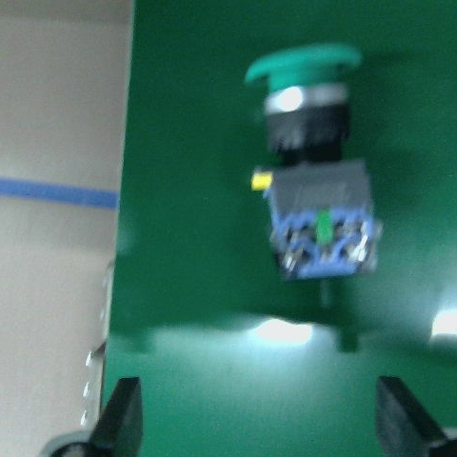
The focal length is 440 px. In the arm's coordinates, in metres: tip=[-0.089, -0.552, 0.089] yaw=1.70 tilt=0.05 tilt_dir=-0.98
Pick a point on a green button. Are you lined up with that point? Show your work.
Green button: at (310, 162)
Spot straight below the gripper: (259, 366)
Error right in the picture ≈ 0.018 m
Error up in the picture ≈ 0.081 m
Picture right, in the arm's axes = (cos(yaw), sin(yaw)) = (cos(1.70), sin(1.70)) = (-0.129, 0.992)
Picture up, in the arm's axes = (-sin(yaw), cos(yaw)) = (-0.992, -0.129)
Move = error right * picture right + error up * picture up = 0.018 * (-0.129, 0.992) + 0.081 * (-0.992, -0.129) = (-0.083, 0.007) m
Goal = tip + move = (-0.089, -0.552) + (-0.083, 0.007) = (-0.172, -0.545) m
Length of the move = sqrt((-0.083)^2 + 0.007^2) = 0.083 m
Lined up (within 0.02 m)? 0.083 >= 0.02, so no
